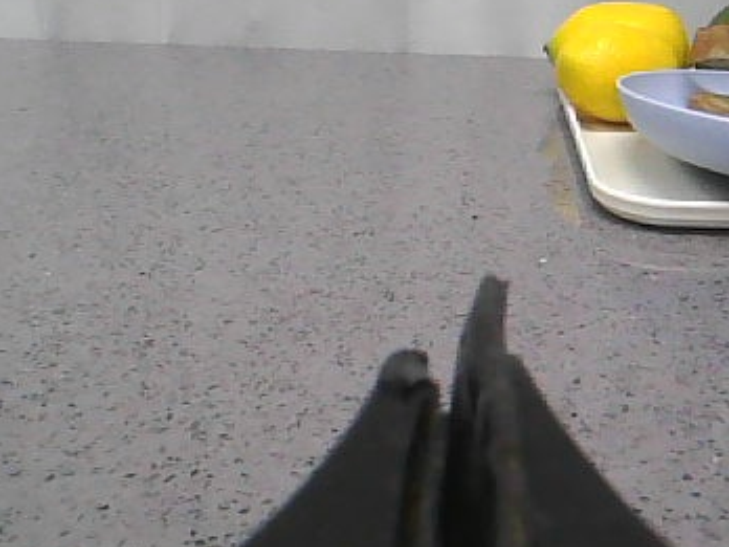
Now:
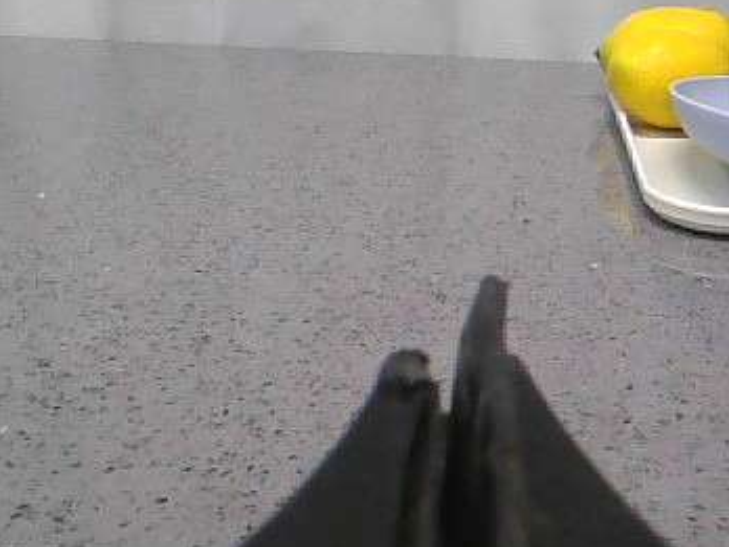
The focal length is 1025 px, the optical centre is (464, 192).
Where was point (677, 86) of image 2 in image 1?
[624, 81]
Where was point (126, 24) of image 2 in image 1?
[69, 23]
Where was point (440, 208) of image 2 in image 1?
[389, 206]
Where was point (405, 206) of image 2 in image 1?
[354, 204]
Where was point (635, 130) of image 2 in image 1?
[584, 125]
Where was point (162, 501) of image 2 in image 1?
[104, 509]
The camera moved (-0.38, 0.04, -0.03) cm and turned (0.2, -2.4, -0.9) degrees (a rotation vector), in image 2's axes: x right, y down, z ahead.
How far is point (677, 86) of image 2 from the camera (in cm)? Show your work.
Match in image 1: (624, 81)
Lens distortion: small
Corrected for the turn = (624, 81) rotated by (-0.2, 2.4, 0.9) degrees = (670, 87)
Disparity in x = 670 - 677 = -7 px, too small to triangulate
Depth ~ 53.2 cm
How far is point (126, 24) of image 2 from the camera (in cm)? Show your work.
Match in image 1: (69, 23)
Lens distortion: small
Corrected for the turn = (69, 23) rotated by (-0.2, 2.4, 0.9) degrees = (120, 23)
Disparity in x = 120 - 126 = -6 px, too small to triangulate
Depth ~ 79.0 cm
